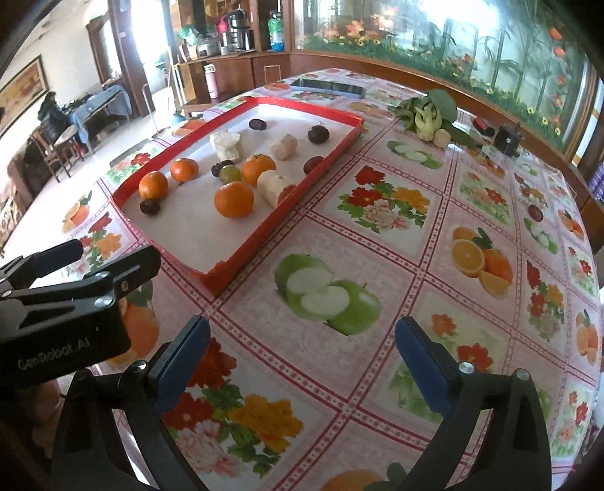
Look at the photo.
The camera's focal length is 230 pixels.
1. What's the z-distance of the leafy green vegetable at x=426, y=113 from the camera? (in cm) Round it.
30 cm.
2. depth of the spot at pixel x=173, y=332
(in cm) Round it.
15 cm.
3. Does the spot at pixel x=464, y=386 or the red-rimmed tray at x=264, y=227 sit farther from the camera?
The red-rimmed tray at x=264, y=227.
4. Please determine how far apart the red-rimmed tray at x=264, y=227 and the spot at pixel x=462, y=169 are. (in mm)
303 mm.
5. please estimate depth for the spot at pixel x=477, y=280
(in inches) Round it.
7 in.
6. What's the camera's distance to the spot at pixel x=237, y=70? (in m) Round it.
1.15 m.
